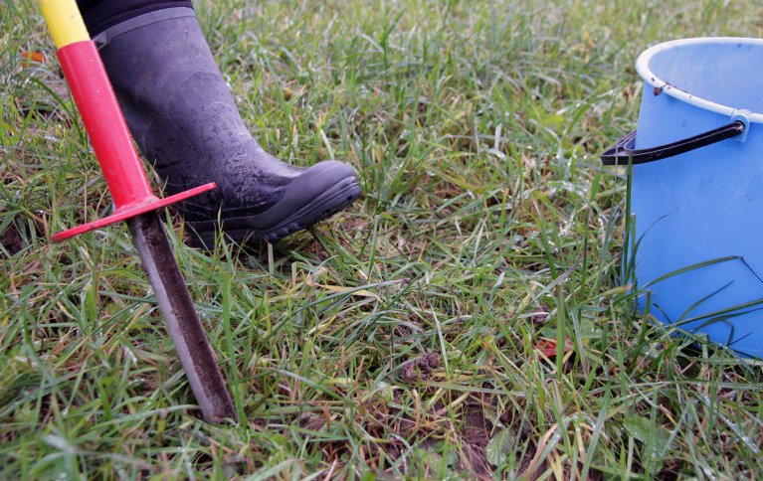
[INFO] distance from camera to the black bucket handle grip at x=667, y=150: 4 feet
